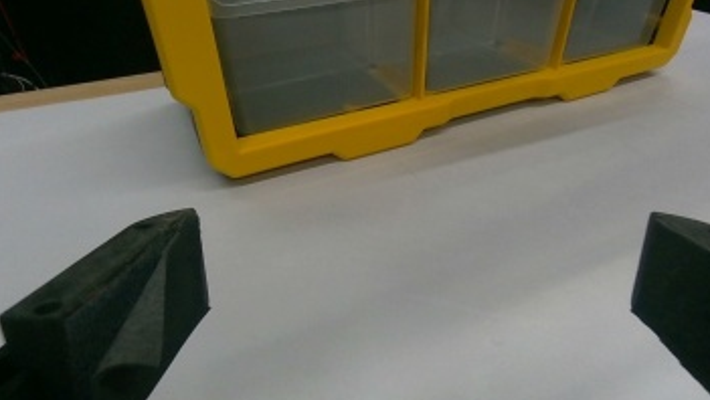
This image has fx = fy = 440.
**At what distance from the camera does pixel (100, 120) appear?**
0.335 meters

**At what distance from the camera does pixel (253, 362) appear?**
0.164 meters

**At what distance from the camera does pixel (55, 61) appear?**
1.335 meters

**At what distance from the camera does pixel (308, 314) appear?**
0.181 meters

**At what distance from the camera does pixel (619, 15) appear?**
0.333 meters

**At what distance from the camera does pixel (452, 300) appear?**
0.184 meters

